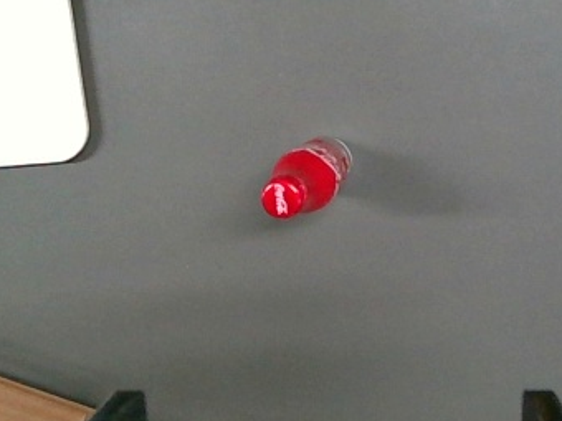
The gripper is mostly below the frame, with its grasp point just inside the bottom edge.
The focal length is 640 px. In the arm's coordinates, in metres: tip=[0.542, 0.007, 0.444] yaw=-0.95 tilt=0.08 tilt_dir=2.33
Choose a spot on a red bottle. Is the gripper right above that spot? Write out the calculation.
Red bottle: at (303, 184)
Spot straight below the gripper: (396, 172)
Gap right in the image: about -0.058 m
Gap up in the image: about 0.015 m
Image right, in the arm's axes = (cos(yaw), sin(yaw)) = (cos(-0.95), sin(-0.95)) = (0.582, -0.813)
Image up, in the arm's axes = (-sin(yaw), cos(yaw)) = (0.813, 0.582)
Move = gap right * image right + gap up * image up = -0.058 * (0.582, -0.813) + 0.015 * (0.813, 0.582) = (-0.022, 0.056) m
Goal = tip + move = (0.542, 0.007) + (-0.022, 0.056) = (0.520, 0.063) m
Distance to move = sqrt((-0.022)^2 + 0.056^2) = 0.060 m
Lined up (within 0.02 m)? 0.060 >= 0.02, so no
